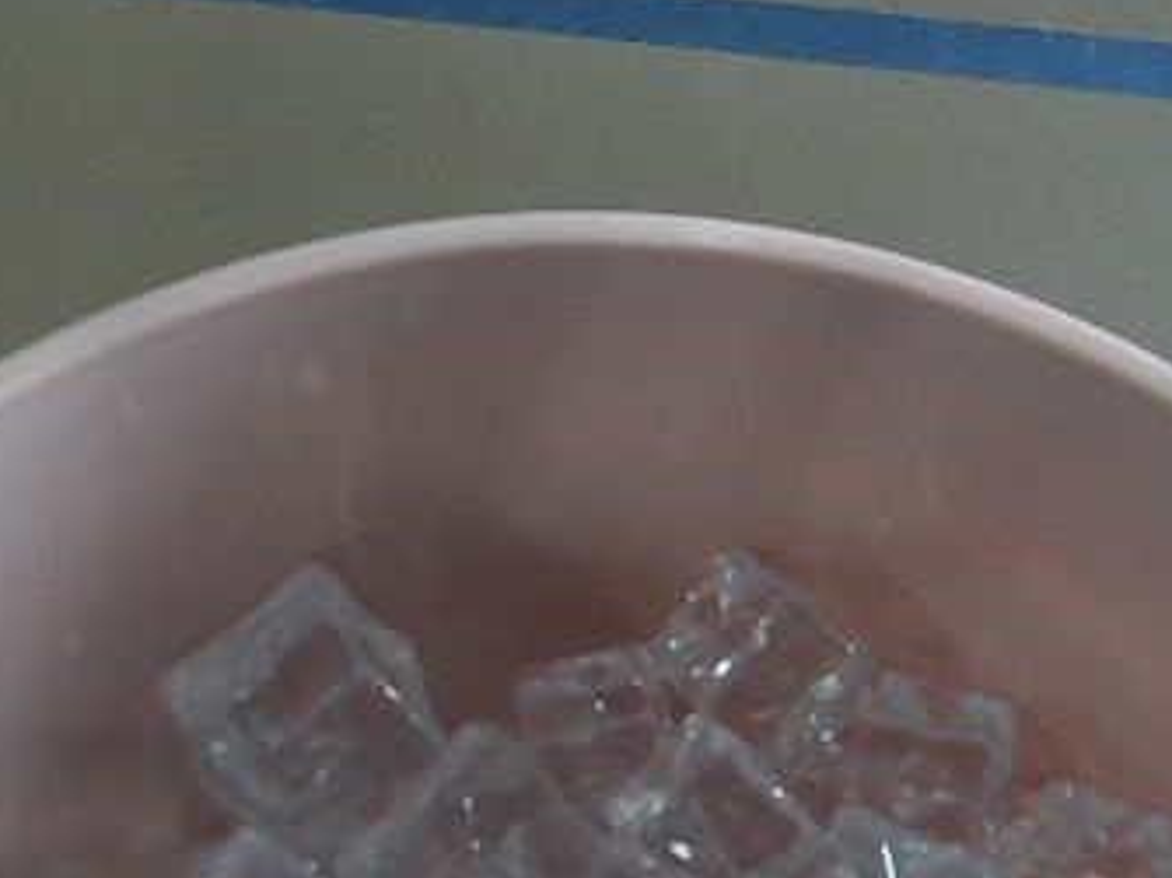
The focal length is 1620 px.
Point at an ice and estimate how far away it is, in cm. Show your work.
Position in the image: (306, 711)
Edge pixels: (211, 789), (403, 643)
Size in pixels = √((403 − 211)² + (789 − 643)²) = 241 px
Actual size ≈ 2.8 cm
Distance from the camera = focal length × actual size ÷ size in pixels = 1620 × 2.8 ÷ 241 = 18.8 cm
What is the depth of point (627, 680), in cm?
19.8
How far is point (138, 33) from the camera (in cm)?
26.5
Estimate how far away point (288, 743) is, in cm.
19.0
